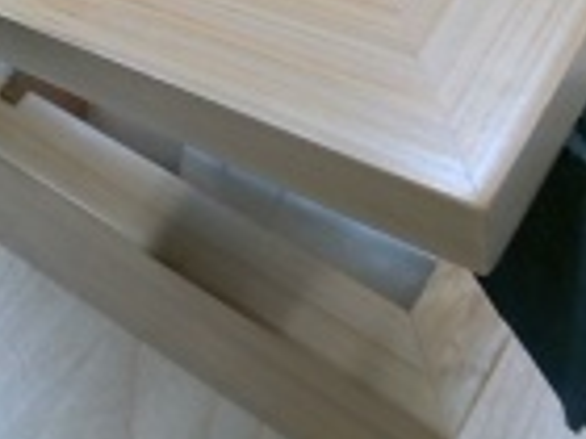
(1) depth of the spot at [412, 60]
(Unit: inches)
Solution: From the viewpoint of this photo, the spot at [412, 60] is 3.2 in away.
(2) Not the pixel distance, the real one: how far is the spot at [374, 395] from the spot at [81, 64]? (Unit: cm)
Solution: The spot at [374, 395] and the spot at [81, 64] sit about 5.9 cm from each other.
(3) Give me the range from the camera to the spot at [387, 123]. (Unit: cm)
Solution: The distance from the camera to the spot at [387, 123] is 7.9 cm.
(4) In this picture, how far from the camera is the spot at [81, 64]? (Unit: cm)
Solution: Along the camera's viewing axis, the spot at [81, 64] is 9.1 cm out.
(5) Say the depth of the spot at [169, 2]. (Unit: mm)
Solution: The distance from the camera to the spot at [169, 2] is 88 mm.
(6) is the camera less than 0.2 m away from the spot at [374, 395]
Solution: yes
